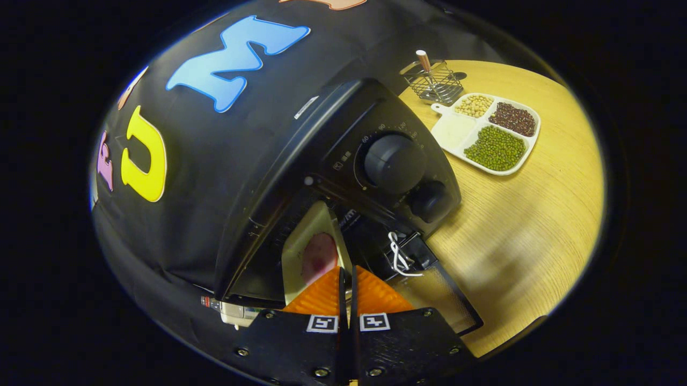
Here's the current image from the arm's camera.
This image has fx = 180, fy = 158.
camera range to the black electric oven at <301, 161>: 3 inches
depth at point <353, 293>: 4 inches
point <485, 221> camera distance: 6 inches
